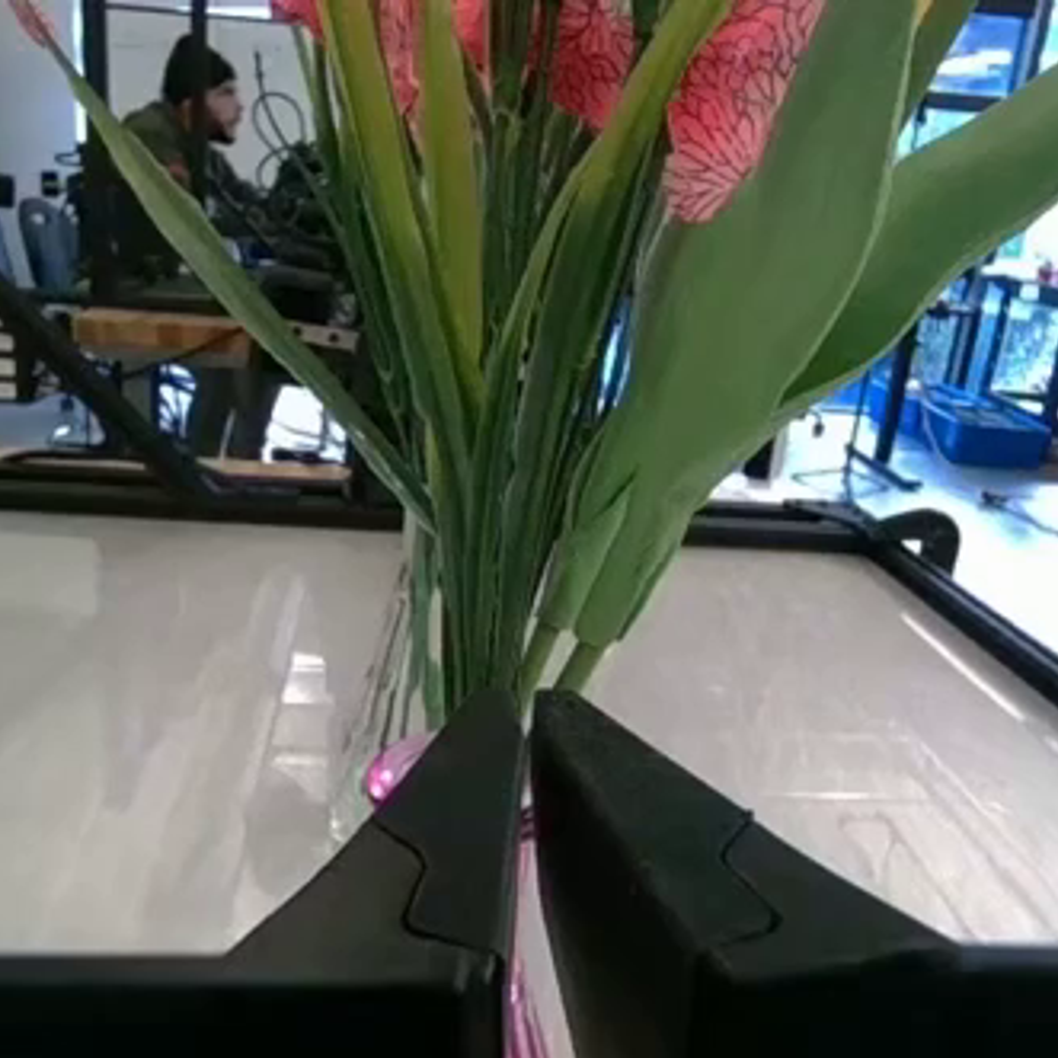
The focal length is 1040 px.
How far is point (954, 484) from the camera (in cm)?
451.8
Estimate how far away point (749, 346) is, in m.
0.12
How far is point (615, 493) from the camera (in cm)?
13.9
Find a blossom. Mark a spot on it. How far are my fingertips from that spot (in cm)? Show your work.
Where the fingertips would meet: at (553, 750), depth ≈ 10.9 cm
Blossom: at (746, 62), depth ≈ 11.5 cm
Ahead = object depth − fingertip depth = 11.5 − 10.9 = 0.6 cm
Right of the fingertips ≈ 2.2 cm
Down from the fingertips ≈ -7.6 cm
Distance = √(ahead² + right² + down²) = √(0.6² + 2.2² + (-7.6)²) = 7.9 cm
